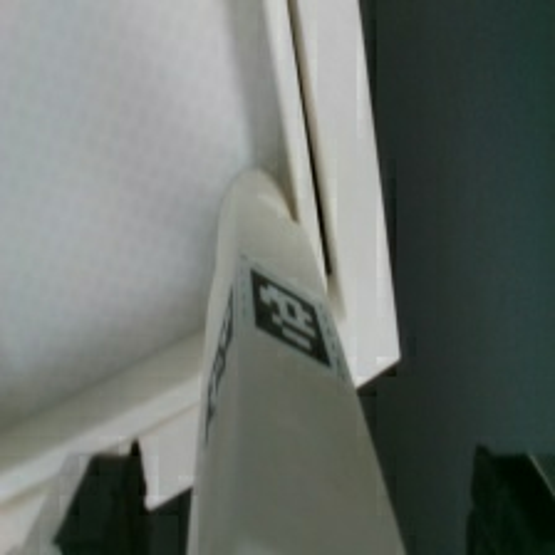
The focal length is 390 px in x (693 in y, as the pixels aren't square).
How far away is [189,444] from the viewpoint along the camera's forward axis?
16.9cm

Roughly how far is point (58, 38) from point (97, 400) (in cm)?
8.7

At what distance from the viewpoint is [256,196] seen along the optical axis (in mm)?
152

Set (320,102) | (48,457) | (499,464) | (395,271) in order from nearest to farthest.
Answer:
(499,464) → (320,102) → (48,457) → (395,271)

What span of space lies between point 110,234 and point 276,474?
0.434ft

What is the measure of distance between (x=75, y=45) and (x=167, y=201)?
4.8cm

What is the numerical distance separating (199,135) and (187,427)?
7.1 cm

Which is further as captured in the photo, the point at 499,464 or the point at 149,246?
the point at 149,246

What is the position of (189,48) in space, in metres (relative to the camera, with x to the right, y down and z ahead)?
(-0.038, -0.052, 0.160)

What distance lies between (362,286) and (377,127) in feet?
0.14

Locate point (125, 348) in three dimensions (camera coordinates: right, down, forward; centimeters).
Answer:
(-7.3, 2.0, 18.4)

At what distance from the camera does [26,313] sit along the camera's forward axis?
174mm

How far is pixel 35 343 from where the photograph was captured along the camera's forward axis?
0.18 metres

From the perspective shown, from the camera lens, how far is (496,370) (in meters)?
0.21

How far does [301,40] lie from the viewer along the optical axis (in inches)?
5.55

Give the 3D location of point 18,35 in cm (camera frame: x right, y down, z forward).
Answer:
(-10.2, -5.2, 15.2)

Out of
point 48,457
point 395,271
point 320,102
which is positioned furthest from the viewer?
point 395,271

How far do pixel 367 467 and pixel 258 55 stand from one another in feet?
0.38

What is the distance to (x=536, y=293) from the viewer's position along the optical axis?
8.06 inches

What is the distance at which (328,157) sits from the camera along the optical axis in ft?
0.49

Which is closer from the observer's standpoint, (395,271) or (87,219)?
(87,219)

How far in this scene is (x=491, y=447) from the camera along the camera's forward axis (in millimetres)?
221
